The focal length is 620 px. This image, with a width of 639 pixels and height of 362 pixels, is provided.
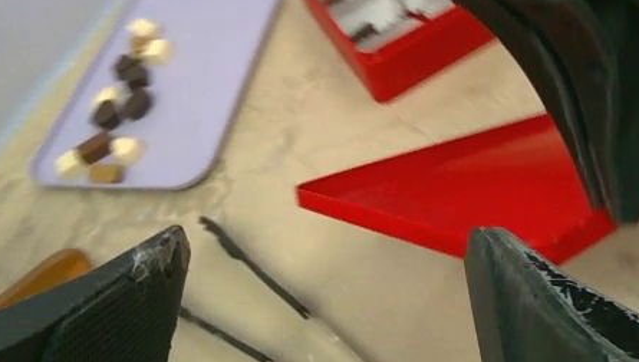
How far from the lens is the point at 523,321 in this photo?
10.2 centimetres

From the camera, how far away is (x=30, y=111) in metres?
0.742

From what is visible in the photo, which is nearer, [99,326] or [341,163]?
[99,326]

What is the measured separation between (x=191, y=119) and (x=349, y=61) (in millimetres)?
173

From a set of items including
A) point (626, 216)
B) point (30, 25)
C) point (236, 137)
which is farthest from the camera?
point (30, 25)

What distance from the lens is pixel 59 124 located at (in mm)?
693

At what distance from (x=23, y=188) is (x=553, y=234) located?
0.584 m

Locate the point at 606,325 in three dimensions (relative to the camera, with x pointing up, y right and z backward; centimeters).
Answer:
(-2.1, 4.1, -8.6)

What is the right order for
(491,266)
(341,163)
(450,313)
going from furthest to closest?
(341,163)
(450,313)
(491,266)

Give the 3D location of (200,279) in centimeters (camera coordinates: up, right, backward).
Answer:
(-7.9, -9.6, -52.0)

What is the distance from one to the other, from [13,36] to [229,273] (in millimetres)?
422

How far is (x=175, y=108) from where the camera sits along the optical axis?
2.130 feet

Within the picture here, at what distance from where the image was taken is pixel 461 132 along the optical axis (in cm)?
51.1

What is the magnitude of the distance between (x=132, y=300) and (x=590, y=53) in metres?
0.141

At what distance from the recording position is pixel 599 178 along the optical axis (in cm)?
21.5

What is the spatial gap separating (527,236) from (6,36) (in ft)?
2.215

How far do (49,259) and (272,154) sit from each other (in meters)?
0.204

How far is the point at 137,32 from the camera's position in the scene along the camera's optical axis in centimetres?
72.5

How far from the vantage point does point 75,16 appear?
2.568 ft

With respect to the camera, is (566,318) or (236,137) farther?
(236,137)

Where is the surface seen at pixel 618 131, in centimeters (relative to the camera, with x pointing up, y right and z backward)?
(1.6, 10.0, -19.7)

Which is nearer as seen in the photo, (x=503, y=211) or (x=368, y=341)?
(x=503, y=211)

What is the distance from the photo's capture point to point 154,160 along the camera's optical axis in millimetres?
615
